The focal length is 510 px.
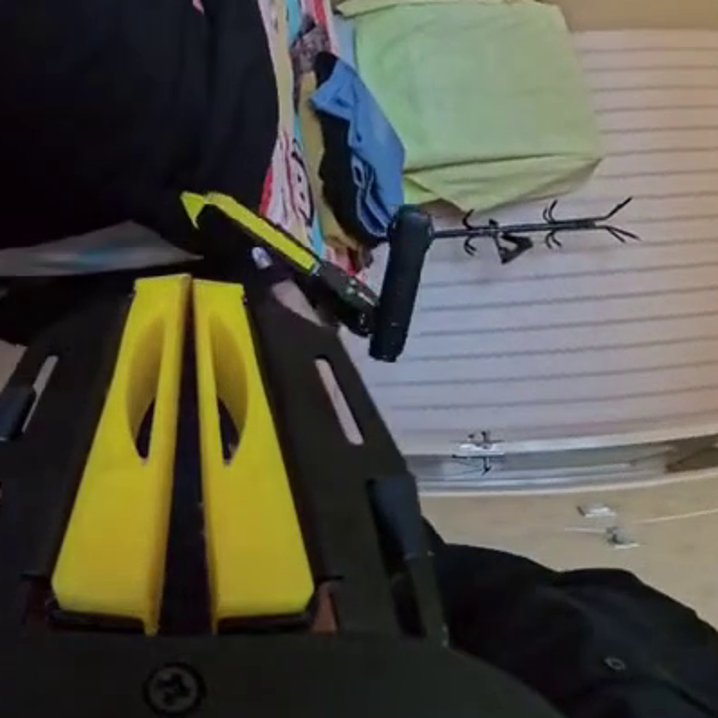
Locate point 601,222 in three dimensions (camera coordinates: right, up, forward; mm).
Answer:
(1173, 588, 2297)

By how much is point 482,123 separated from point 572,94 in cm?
48.9

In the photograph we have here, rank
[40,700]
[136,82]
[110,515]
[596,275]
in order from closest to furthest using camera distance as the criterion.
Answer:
[40,700] < [110,515] < [136,82] < [596,275]

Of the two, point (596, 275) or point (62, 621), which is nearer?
point (62, 621)

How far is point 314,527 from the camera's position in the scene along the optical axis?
0.07 m

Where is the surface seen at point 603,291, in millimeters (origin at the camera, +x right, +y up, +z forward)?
(1180, 283, 2363)

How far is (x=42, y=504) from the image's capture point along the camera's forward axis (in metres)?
0.06

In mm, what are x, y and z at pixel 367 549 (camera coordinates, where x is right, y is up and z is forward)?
(2, -28, 74)

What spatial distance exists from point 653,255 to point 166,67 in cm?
256.3

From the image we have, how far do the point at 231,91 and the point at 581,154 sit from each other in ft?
6.93

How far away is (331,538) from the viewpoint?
0.07 metres

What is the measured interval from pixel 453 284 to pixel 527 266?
1.187 feet

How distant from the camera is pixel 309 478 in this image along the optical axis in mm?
80

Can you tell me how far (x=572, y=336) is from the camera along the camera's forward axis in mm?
2407

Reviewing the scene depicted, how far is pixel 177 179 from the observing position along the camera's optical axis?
15.24 inches

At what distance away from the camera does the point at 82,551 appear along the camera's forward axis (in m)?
0.06

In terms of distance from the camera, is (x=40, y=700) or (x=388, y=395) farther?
(x=388, y=395)

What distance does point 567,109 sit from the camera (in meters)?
2.09

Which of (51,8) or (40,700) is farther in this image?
(51,8)

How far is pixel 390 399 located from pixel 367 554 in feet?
8.07

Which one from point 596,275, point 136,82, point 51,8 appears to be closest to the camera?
point 51,8

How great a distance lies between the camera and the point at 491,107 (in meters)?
2.05
